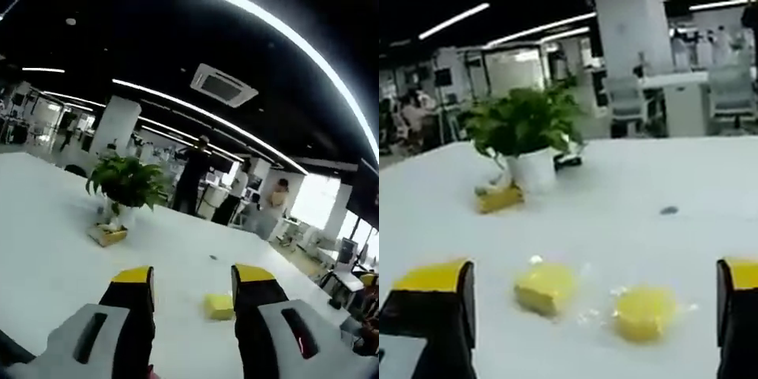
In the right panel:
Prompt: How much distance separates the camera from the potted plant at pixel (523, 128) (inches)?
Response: 33.9

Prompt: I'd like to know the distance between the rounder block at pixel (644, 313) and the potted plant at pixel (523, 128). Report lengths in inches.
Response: 23.8

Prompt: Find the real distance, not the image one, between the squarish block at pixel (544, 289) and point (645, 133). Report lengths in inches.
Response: 137.7

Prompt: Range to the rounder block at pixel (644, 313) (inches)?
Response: 16.1

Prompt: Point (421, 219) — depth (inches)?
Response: 37.5

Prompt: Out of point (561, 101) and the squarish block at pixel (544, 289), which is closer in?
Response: squarish block at pixel (544, 289)

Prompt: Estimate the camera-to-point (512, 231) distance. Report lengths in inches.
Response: 31.3

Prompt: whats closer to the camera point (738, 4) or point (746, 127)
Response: point (746, 127)

